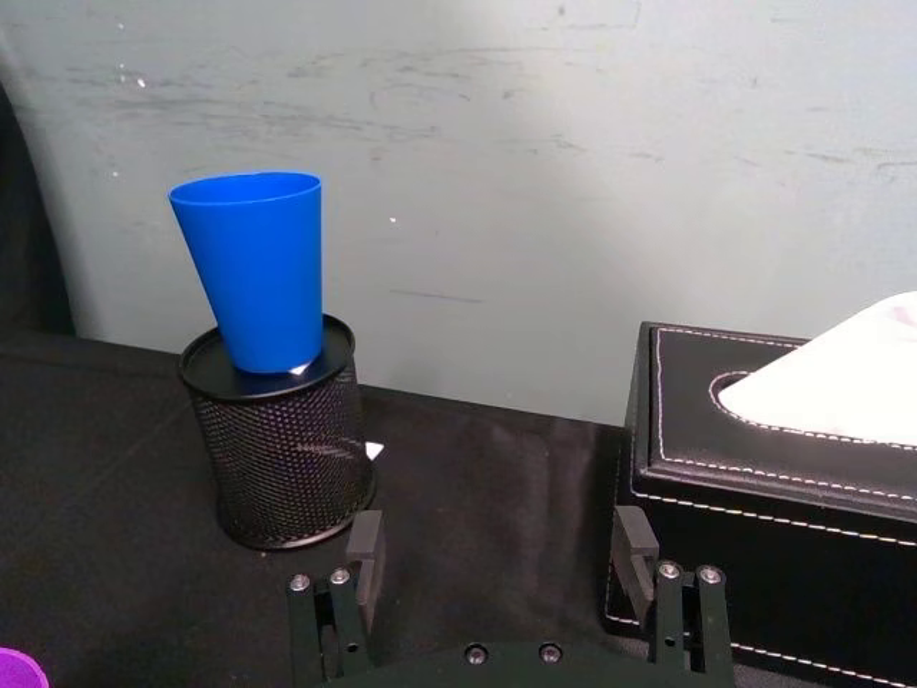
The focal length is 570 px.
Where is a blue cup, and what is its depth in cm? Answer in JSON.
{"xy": [250, 225], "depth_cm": 21.9}
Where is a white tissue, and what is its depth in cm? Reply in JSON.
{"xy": [848, 383], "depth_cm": 22.3}
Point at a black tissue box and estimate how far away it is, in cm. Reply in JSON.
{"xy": [804, 515], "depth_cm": 19.1}
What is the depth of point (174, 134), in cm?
69.4
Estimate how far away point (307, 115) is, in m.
0.627
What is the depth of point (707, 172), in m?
0.526
